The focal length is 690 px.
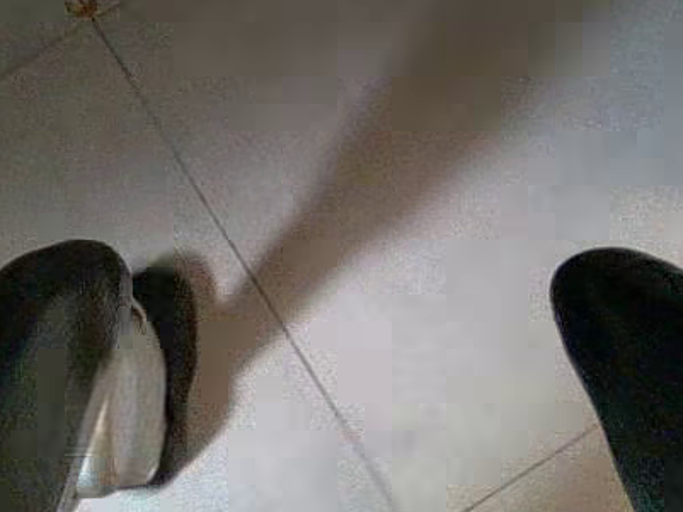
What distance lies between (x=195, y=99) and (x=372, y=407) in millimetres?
322

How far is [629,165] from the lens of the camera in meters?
0.68

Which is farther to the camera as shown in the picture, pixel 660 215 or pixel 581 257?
pixel 660 215

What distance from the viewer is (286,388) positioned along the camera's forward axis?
2.080 feet

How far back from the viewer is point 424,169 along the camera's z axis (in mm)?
640

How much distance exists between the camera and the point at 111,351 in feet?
0.32

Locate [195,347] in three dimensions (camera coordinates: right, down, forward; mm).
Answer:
(-132, 82, 619)

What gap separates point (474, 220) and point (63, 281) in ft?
1.93

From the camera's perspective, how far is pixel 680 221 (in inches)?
27.62

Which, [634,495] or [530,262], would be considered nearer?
[634,495]

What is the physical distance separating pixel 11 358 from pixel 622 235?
68.8 cm

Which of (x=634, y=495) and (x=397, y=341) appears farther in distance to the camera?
(x=397, y=341)

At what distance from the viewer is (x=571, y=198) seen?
66.7 cm

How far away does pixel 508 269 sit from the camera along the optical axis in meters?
0.66

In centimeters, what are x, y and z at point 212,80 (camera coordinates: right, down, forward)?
(-11.5, -15.6, 59.5)

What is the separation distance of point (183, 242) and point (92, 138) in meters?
0.12

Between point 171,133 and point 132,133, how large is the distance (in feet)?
0.11

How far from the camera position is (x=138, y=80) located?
0.58 metres

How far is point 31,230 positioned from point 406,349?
1.156 feet

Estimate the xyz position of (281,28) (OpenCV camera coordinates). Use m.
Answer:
(-0.053, -0.204, 0.600)

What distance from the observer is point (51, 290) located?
79mm
